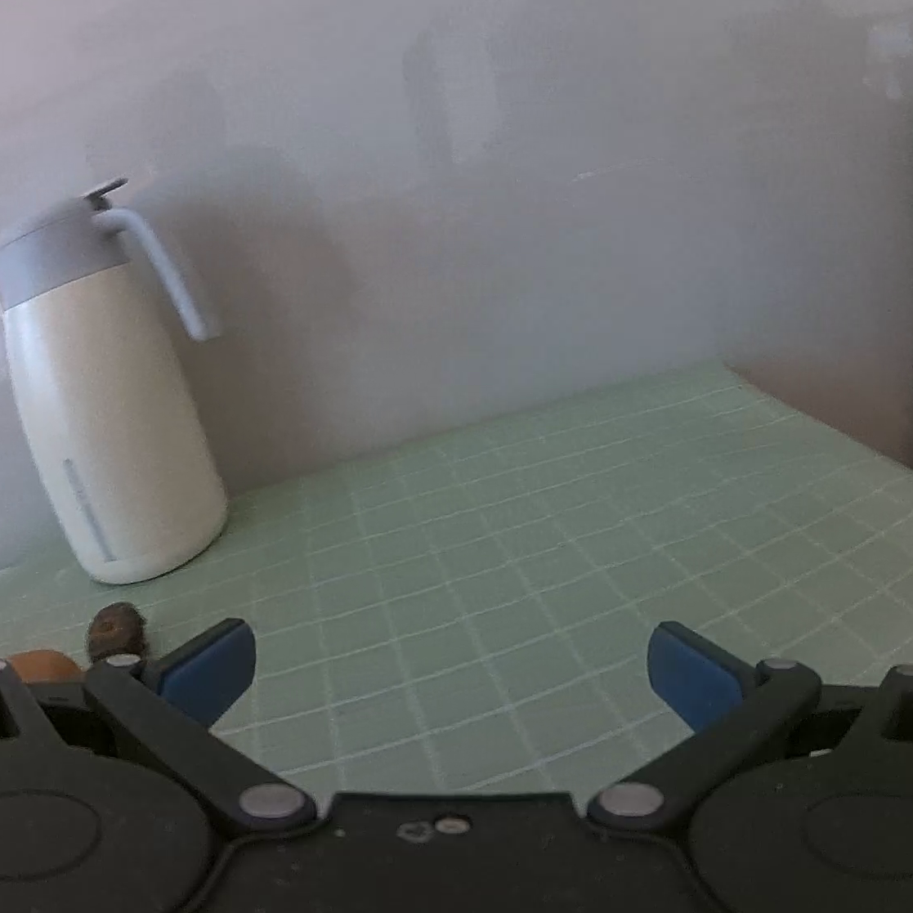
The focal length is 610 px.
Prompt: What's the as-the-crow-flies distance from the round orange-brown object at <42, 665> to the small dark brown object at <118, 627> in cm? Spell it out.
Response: Six centimetres.

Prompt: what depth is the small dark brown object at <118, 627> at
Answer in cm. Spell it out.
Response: Thirty centimetres.

